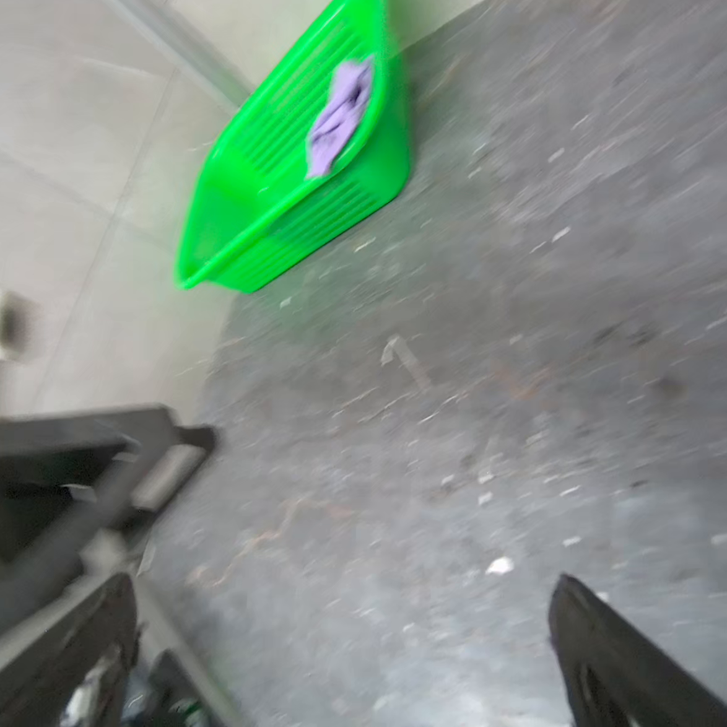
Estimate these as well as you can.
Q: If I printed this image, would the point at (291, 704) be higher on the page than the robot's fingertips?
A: No.
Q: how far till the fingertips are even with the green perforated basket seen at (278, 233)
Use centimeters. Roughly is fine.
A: Around 40 cm.
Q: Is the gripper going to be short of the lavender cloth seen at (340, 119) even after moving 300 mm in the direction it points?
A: Yes.
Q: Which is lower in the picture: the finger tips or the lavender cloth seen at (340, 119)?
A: The finger tips.
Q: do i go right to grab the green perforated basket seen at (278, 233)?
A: No.
